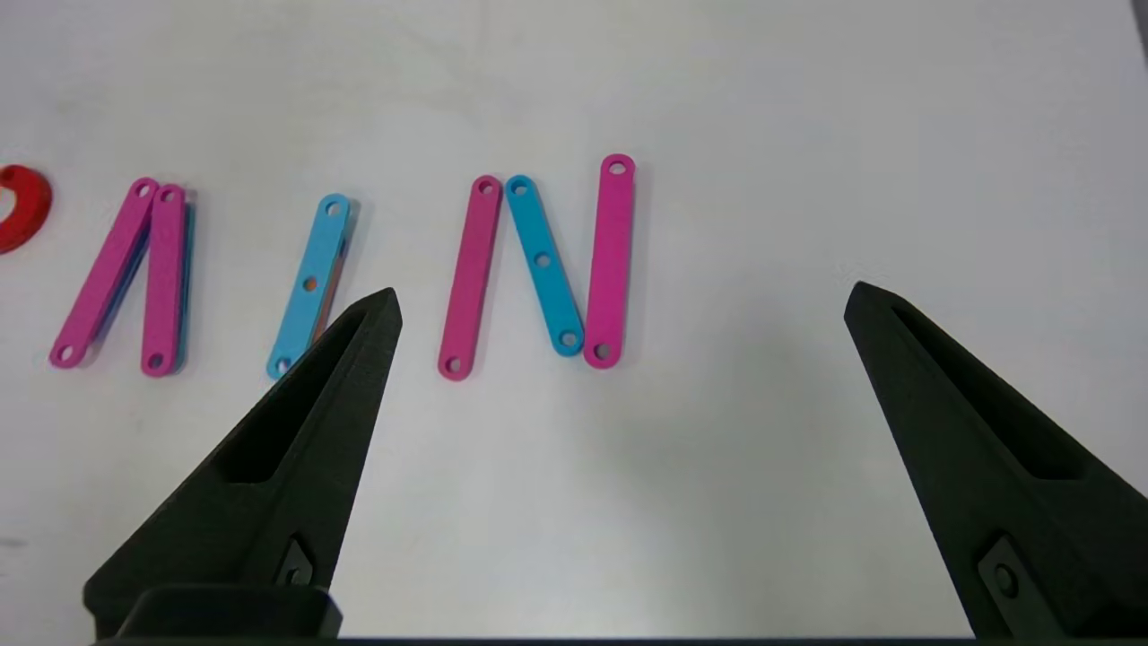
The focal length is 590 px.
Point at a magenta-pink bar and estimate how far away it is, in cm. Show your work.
Pixel: (97, 292)
Opposite edges: (62, 367), (153, 180)
Size in pixels = √((153 − 62)² + (367 − 180)²) = 208 px
Actual size ≈ 12.8 cm
Distance = focal length × actual size / size in pixels = 590 × 12.8 / 208 = 36.3 cm
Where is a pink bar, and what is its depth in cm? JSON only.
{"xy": [615, 182], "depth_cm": 34.0}
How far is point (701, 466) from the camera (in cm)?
29.1
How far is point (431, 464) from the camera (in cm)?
30.9
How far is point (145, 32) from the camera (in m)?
0.441
